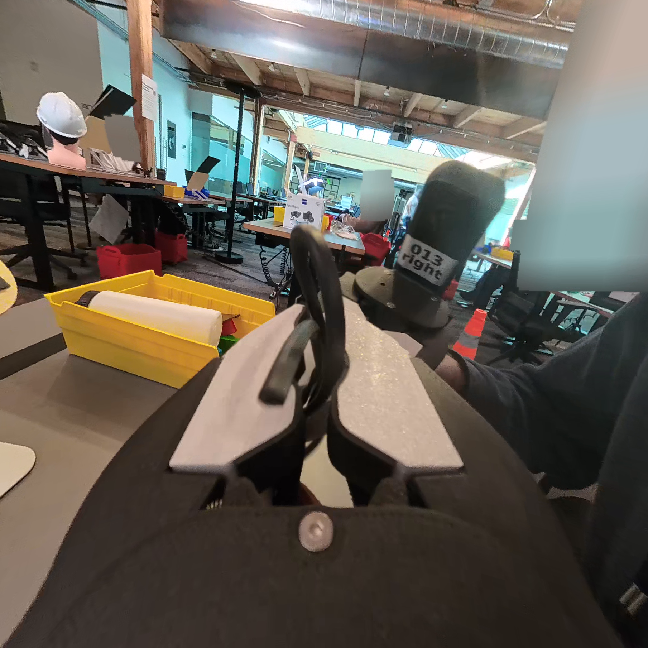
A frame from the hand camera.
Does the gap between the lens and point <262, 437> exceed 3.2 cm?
yep
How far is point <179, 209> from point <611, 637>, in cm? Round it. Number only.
369
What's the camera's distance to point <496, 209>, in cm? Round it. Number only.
16
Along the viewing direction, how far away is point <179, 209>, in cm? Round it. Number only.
311
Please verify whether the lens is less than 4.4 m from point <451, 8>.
yep
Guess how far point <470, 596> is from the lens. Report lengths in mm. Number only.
41
